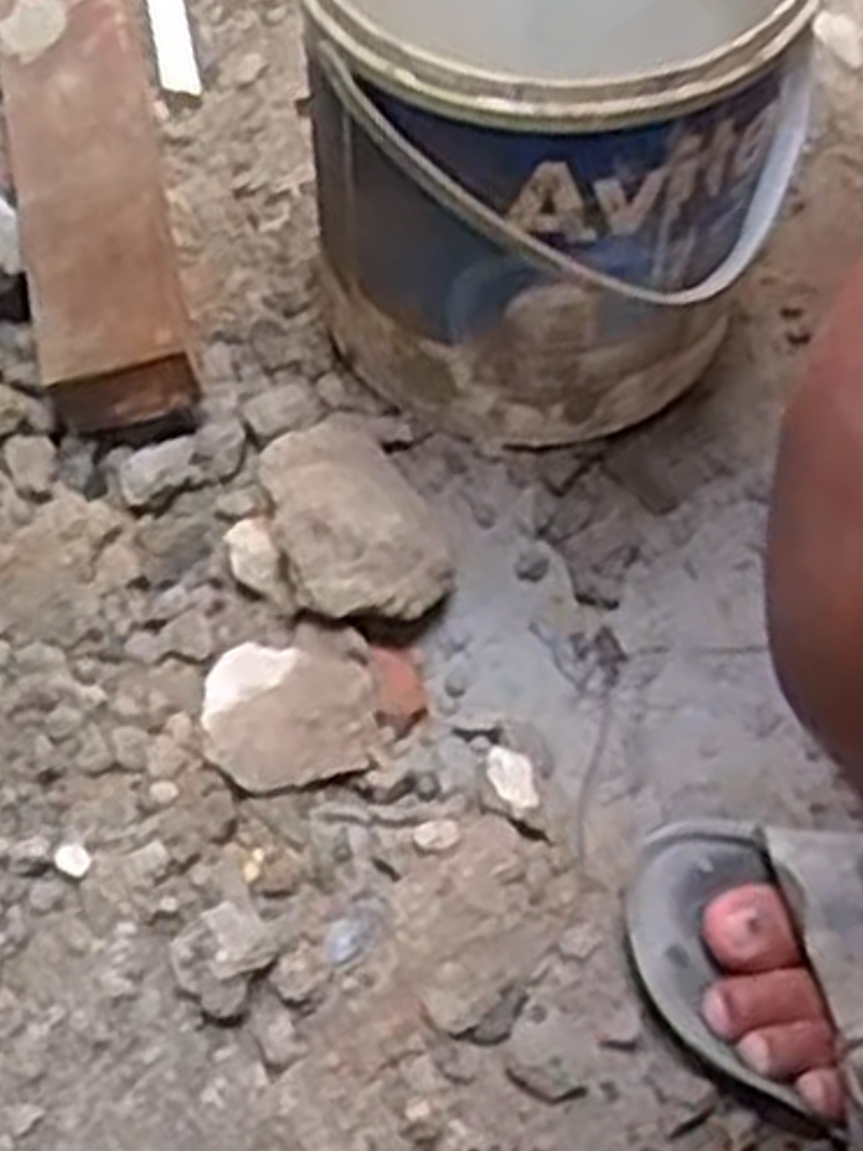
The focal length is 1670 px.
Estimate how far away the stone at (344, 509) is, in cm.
65.2
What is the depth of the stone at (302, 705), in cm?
62.3
